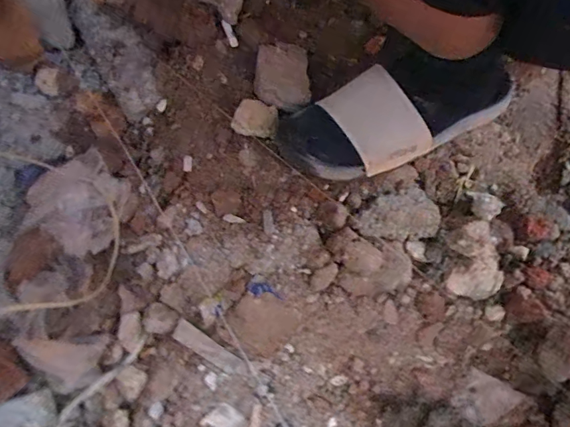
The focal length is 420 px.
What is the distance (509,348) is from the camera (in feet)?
1.412

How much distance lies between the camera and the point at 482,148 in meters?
0.481

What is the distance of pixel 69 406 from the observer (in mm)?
425

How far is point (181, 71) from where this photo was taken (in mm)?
492

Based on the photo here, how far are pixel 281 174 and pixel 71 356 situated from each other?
27.9 cm

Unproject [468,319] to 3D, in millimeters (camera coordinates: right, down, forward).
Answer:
(188, 109, 435)

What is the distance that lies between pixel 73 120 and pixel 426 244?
1.413 ft

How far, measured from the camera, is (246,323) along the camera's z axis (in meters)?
0.430

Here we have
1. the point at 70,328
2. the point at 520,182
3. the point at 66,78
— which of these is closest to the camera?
the point at 70,328

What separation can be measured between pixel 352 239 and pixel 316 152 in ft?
0.342

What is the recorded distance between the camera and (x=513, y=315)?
42.8cm

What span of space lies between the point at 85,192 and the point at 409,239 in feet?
1.134

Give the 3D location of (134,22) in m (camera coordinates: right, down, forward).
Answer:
(-0.186, -0.235, 0.523)

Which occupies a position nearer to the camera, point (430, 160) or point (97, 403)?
point (97, 403)

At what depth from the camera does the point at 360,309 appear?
1.434ft

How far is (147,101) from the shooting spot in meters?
0.503

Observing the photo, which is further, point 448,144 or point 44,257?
point 448,144

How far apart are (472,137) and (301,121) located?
0.196 metres

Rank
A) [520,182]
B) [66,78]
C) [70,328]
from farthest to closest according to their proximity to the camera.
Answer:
[66,78]
[520,182]
[70,328]

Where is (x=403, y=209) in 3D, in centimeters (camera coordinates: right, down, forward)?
(12.4, -0.5, 44.5)

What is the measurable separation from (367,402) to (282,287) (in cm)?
14.4

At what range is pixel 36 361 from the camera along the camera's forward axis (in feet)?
1.338

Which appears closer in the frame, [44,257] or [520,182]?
[44,257]
